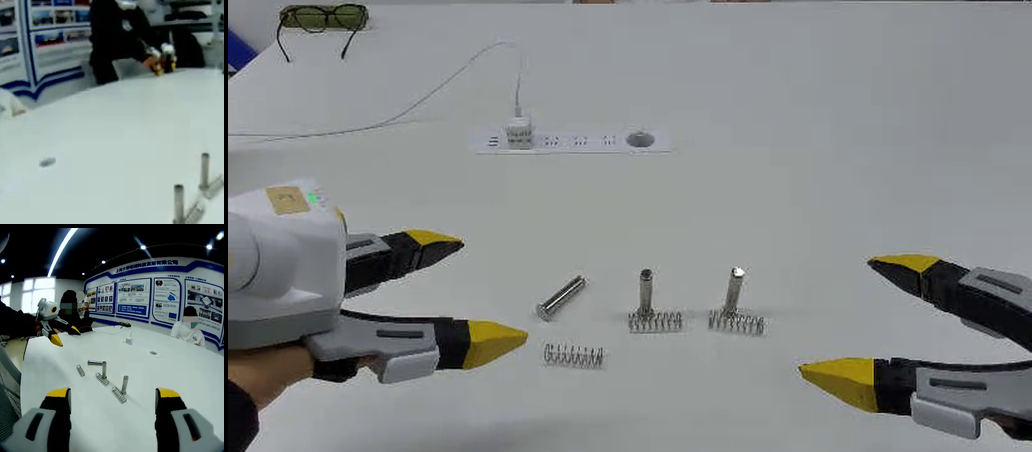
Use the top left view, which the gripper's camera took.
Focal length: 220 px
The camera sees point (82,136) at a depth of 59 cm.
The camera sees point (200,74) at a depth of 144 cm.
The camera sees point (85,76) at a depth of 266 cm.
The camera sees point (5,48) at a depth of 192 cm.
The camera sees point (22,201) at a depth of 34 cm.
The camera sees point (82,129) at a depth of 64 cm.
